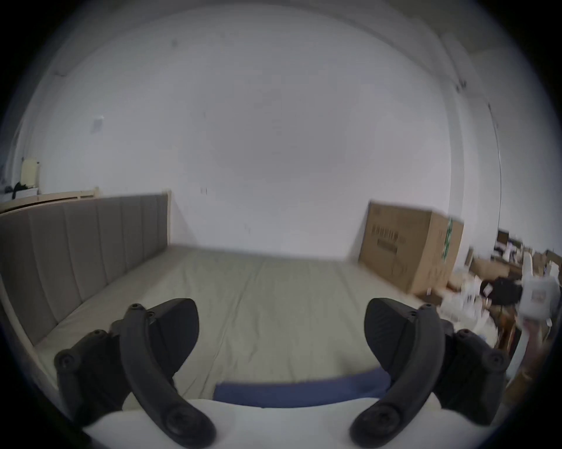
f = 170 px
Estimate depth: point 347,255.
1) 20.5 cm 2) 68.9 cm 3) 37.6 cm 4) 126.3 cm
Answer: 4
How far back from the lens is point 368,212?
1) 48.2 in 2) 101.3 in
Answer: 1
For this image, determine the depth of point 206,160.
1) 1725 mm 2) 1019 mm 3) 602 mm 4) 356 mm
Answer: 2
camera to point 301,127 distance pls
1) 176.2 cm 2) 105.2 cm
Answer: 2
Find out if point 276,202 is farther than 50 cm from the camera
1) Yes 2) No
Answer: 1
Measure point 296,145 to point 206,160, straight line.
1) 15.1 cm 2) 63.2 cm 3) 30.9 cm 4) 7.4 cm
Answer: 2
